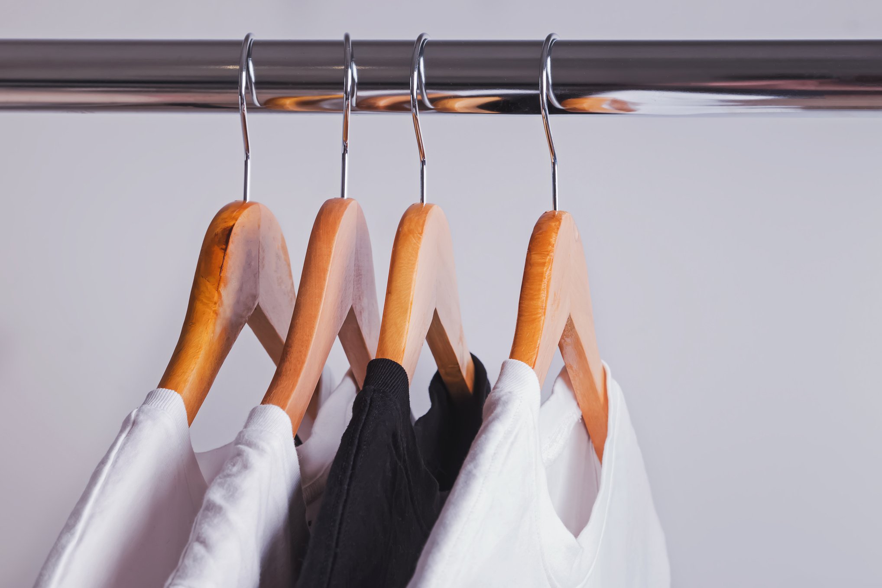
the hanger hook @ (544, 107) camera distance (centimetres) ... 33
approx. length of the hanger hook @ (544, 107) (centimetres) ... 7
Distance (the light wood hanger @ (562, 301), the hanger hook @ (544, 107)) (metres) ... 0.08
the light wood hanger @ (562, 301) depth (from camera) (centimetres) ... 34
